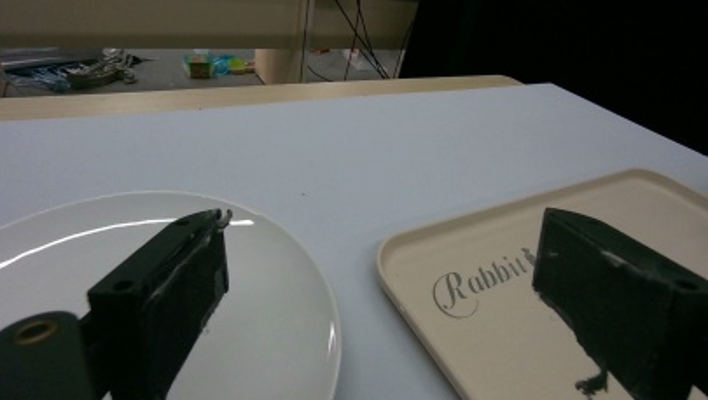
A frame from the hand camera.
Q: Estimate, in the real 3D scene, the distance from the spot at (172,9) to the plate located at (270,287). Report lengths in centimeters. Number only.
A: 140.9
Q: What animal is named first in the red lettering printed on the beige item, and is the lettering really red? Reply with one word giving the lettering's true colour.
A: Grey
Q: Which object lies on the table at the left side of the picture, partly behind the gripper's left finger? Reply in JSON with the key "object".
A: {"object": "round white plate"}
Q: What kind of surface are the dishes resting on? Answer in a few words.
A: A white tabletop
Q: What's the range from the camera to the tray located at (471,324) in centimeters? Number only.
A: 22.4
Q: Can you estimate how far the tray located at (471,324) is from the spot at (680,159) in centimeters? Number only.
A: 49.0
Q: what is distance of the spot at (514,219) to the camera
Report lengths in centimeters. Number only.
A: 31.8
